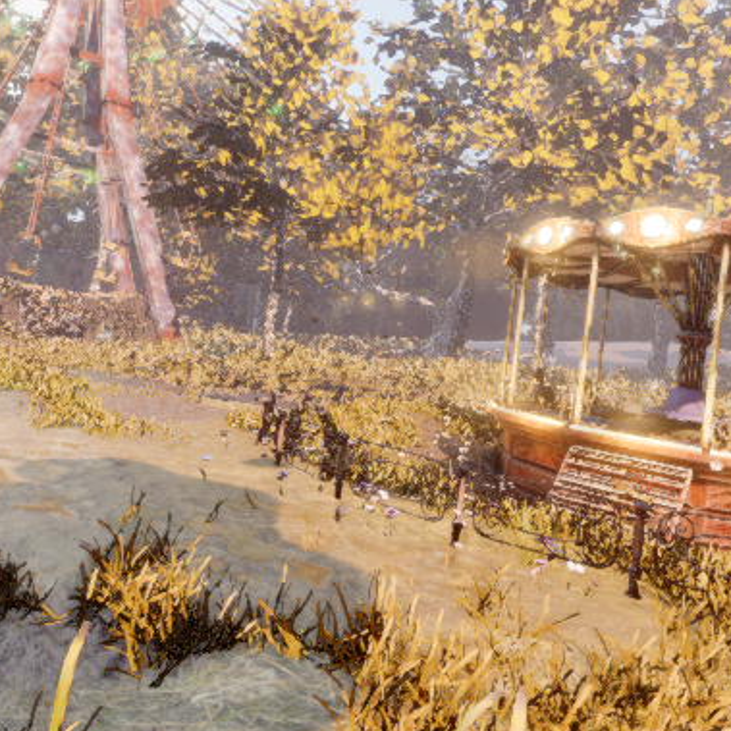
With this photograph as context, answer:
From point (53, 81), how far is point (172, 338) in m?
16.9

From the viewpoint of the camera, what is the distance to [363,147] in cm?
2867

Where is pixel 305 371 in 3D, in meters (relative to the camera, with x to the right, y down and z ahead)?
(-3.32, 0.23, 32.48)

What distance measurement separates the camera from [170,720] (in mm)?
3849

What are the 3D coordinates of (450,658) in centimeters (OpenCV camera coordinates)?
(58, 212, 479)

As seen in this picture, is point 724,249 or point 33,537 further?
point 724,249

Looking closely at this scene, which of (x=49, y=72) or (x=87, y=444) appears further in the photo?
(x=49, y=72)

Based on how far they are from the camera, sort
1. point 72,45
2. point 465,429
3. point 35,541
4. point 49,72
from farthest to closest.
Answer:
point 72,45 > point 49,72 > point 465,429 > point 35,541

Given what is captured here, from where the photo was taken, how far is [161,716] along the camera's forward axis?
3877 mm

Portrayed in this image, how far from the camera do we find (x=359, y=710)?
4.27 metres

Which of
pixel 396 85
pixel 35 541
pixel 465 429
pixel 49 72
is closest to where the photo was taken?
pixel 35 541

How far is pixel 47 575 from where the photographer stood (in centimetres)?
536

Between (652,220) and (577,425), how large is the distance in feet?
11.9

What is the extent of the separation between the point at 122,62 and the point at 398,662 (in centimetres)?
4063

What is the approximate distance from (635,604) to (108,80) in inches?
1556

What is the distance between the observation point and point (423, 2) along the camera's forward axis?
135 feet

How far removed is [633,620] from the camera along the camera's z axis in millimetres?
6804

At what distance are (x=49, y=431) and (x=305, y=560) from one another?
663 centimetres

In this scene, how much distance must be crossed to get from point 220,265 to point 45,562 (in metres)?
65.1

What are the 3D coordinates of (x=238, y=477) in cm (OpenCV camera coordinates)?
(-210, 178, 991)

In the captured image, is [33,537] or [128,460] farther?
[128,460]

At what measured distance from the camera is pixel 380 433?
16.3 metres

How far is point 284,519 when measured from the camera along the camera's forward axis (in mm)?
8162
